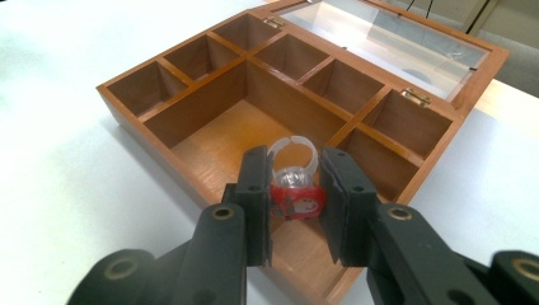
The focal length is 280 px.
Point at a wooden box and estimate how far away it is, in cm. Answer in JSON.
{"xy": [257, 83], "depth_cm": 28.2}
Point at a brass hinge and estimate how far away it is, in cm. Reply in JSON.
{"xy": [421, 99], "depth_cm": 24.4}
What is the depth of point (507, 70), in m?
1.40
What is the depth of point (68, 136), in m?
0.28
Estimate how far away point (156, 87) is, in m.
0.29
